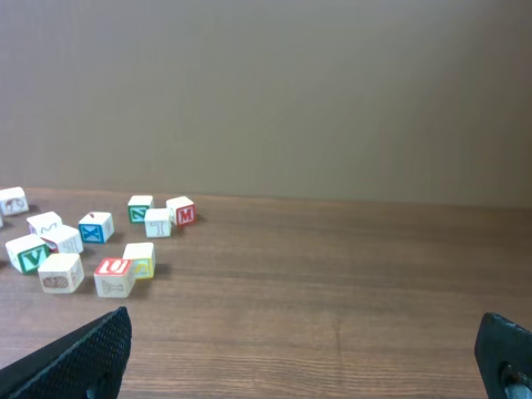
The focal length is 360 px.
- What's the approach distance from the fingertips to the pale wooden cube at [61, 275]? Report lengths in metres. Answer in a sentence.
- The fingertips would come level with the pale wooden cube at [61, 275] after a forward move of 0.229 m.
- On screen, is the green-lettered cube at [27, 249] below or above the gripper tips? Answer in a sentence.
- In the frame, the green-lettered cube at [27, 249] is above the gripper tips.
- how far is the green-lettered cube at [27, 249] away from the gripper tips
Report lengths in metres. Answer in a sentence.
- The green-lettered cube at [27, 249] sits 0.431 m from the gripper's fingertips.
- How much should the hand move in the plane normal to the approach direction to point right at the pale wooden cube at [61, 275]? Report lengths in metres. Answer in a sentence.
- To center the pale wooden cube at [61, 275] on the tool axis, the gripper moves 0.252 m left and 0.154 m down.
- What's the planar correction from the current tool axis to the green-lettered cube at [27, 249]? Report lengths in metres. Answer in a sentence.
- The alignment correction needed for the green-lettered cube at [27, 249] in the gripper frame is 0.310 m left and 0.145 m down.
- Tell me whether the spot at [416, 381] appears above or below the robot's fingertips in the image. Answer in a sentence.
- In the image, the spot at [416, 381] is below the robot's fingertips.
